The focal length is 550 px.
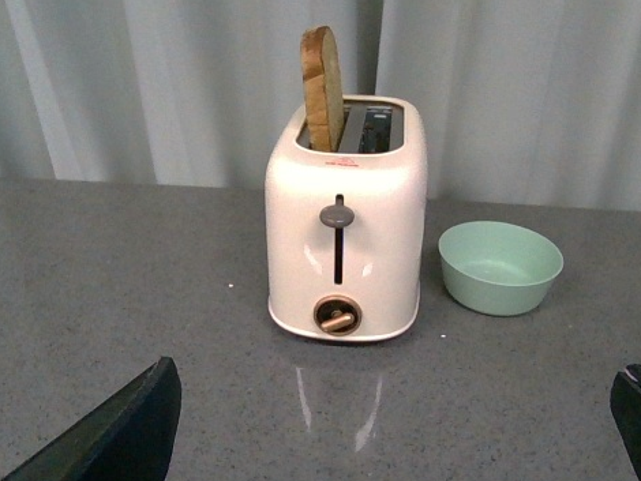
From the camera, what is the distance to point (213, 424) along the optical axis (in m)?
0.40

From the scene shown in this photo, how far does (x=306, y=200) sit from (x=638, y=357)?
31.9 cm

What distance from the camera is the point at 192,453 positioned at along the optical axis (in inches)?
14.68

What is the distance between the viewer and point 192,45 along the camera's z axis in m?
0.67

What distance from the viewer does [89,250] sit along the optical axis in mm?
623

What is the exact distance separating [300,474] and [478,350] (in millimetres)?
194

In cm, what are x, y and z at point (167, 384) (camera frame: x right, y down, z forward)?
(-2.7, 2.5, 9.4)

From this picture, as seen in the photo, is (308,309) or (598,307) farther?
(598,307)

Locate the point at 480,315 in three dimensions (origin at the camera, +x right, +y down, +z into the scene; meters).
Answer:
(0.152, 0.071, 0.507)

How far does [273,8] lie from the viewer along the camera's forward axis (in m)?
0.64

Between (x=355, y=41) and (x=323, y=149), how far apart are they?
0.25 meters

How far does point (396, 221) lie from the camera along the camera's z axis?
399 mm

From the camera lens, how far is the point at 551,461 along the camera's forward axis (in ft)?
1.19

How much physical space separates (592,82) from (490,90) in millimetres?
121

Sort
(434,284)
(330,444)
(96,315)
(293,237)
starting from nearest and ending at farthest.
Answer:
(330,444) < (293,237) < (96,315) < (434,284)

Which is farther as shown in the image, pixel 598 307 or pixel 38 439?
pixel 598 307

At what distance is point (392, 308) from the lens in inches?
17.31

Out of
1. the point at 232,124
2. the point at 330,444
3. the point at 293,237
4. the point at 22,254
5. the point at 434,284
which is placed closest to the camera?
the point at 330,444

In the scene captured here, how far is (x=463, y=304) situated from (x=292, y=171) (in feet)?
0.74

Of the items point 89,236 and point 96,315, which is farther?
point 89,236

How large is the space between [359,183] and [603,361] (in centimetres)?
26.6

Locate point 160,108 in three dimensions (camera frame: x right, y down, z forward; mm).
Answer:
(-205, -169, 714)

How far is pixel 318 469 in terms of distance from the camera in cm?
36.0
